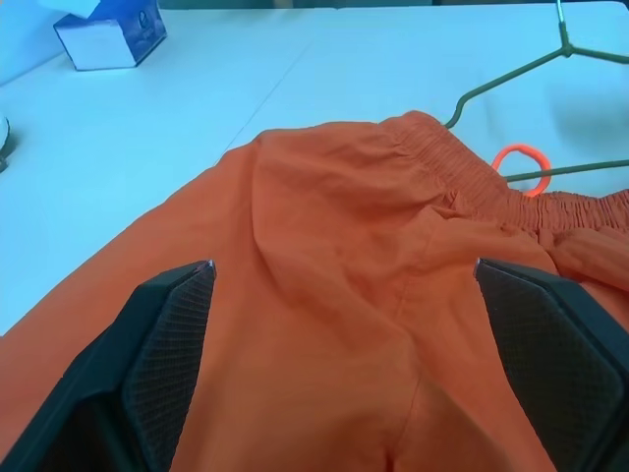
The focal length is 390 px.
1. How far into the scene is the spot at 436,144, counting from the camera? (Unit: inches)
It's roughly 9.1 inches from the lens.
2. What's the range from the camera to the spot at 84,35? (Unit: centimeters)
51.1 centimeters.
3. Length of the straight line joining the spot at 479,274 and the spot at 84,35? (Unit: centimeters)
60.7 centimeters or so.
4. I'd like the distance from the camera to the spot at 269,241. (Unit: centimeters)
I'd say 18.8 centimeters.
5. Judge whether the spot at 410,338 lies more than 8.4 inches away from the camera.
No
